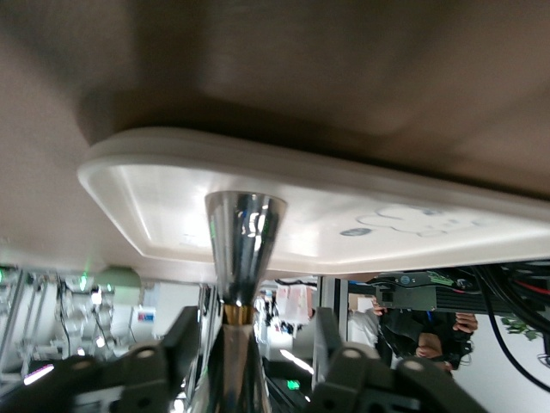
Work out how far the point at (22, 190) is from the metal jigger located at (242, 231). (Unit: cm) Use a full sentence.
The direct distance between the point at (22, 190) and the metal jigger located at (242, 231) works out to 13.6 centimeters.
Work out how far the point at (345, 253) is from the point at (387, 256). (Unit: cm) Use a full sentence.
The direct distance between the point at (345, 253) and the point at (387, 256) works out to 3.7 centimeters.
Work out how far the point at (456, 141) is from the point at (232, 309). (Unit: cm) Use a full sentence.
The direct distance between the point at (456, 141) and the point at (232, 309) works out to 10.1 centimeters.
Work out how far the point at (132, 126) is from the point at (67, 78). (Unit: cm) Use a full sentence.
The direct distance between the point at (132, 126) and the point at (67, 78) works out to 2.3 centimeters.
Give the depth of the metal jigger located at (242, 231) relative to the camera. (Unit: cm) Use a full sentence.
From the viewpoint of this photo, the metal jigger located at (242, 231) is 13.0 centimeters away.
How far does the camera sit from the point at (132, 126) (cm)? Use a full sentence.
The camera is separated from the point at (132, 126) by 10.0 centimeters.
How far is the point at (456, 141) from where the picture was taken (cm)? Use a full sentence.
Looking through the camera, the point at (456, 141) is about 9.6 centimeters away.
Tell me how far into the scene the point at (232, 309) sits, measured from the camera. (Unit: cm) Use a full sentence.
Relative to the camera, the point at (232, 309) sits at a depth of 13.7 centimeters.
